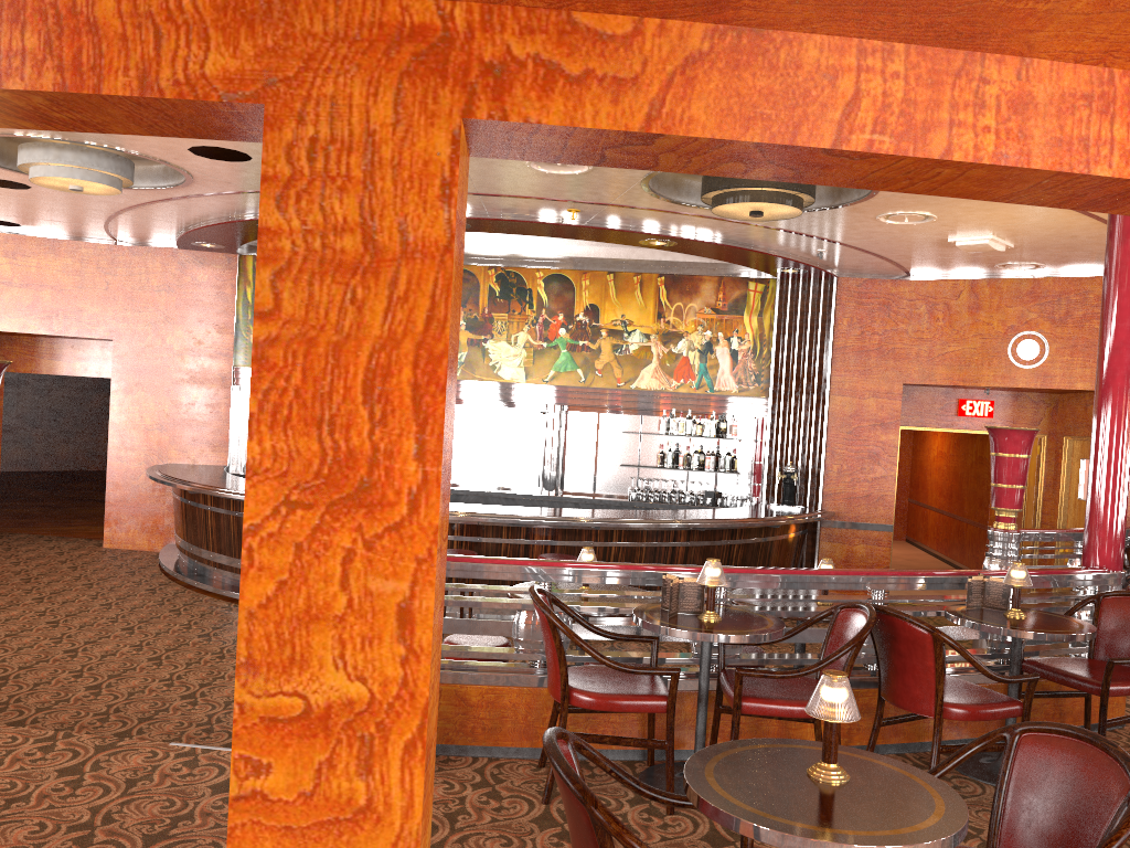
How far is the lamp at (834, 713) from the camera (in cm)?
234.4
